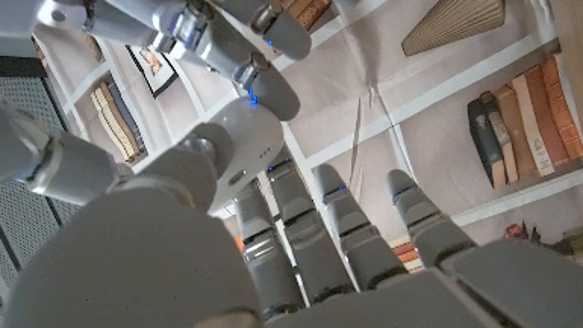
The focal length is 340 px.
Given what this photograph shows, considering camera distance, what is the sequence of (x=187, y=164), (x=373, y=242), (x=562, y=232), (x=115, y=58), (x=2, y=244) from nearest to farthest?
(x=187, y=164), (x=373, y=242), (x=562, y=232), (x=115, y=58), (x=2, y=244)

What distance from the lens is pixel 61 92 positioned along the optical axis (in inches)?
30.05

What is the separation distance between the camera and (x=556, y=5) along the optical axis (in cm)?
40.4

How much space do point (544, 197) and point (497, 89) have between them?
147 mm

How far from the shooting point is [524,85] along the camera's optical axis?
442mm

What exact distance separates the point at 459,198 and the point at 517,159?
0.083 meters

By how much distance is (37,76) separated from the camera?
143.6 centimetres

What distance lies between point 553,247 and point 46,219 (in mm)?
1529

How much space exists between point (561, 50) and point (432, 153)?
0.175 m

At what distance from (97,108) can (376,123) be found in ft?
1.915

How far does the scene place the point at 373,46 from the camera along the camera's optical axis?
20.14 inches

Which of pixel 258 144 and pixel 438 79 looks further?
pixel 438 79

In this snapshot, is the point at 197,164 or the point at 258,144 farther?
the point at 258,144

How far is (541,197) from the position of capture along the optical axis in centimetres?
45.6

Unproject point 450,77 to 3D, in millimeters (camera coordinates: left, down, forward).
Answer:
(-209, -101, 467)

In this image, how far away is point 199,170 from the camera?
0.101 m

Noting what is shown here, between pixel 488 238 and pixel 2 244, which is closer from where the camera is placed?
pixel 488 238

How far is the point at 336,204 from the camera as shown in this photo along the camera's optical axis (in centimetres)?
15.4

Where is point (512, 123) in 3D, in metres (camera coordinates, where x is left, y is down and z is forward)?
(-0.286, -0.046, 0.454)

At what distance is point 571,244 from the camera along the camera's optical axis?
447 mm

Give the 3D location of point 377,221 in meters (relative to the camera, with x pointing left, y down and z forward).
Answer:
(-0.137, 0.086, 0.532)

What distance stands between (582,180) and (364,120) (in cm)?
28.5

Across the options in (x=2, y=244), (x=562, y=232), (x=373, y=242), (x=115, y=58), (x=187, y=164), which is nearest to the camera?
(x=187, y=164)
